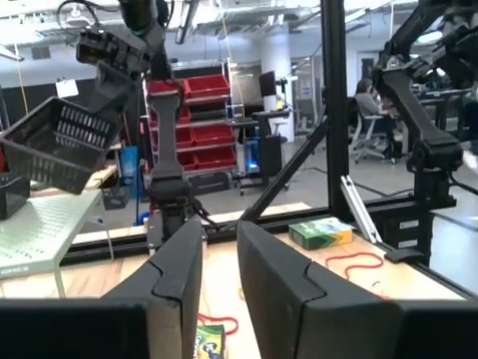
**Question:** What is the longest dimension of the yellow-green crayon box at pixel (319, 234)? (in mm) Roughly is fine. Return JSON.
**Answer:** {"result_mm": 116}

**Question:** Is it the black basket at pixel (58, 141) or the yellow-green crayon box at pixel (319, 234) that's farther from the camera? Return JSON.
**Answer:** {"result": "yellow-green crayon box"}

